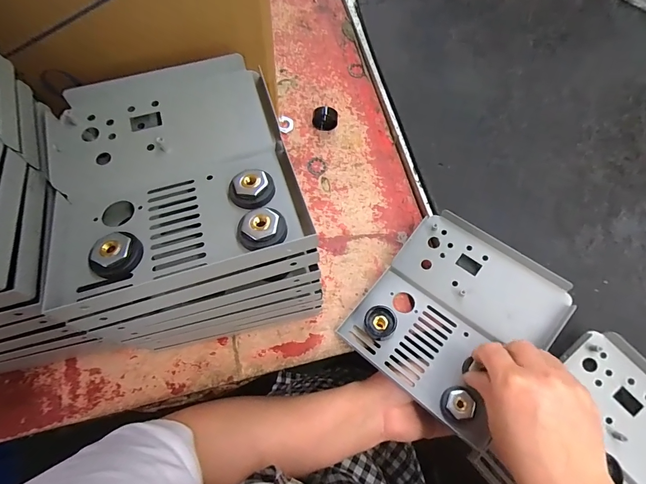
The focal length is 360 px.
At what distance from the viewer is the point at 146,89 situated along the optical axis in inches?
11.10

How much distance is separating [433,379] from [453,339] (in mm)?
43

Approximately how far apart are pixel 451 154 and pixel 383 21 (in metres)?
0.22

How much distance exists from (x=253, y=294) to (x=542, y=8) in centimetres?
60.8

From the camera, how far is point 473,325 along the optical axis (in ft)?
1.12

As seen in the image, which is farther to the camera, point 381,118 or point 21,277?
point 381,118

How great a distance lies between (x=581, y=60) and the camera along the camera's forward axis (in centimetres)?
50.1

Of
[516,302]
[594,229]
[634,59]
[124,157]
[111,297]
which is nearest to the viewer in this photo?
[111,297]

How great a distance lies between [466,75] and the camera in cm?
47.3

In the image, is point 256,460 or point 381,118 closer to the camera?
point 256,460

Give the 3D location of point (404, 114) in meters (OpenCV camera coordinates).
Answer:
(0.100, -0.157, 0.435)

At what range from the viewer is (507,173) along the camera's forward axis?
418 mm

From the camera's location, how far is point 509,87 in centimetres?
47.0

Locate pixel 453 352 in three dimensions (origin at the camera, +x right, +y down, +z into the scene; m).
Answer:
(0.124, 0.105, 0.338)

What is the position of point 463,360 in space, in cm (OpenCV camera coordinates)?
(13.2, 11.1, 33.2)

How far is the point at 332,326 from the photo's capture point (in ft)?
1.19

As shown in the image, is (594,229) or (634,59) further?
(634,59)

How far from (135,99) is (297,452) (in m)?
0.32

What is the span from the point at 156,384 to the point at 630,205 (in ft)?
1.78

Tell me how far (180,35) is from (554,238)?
0.41m

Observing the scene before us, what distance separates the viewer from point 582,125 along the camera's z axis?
0.46 m

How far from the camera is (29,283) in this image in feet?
0.69

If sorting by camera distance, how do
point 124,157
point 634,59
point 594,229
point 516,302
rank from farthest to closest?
point 634,59 > point 594,229 > point 516,302 > point 124,157
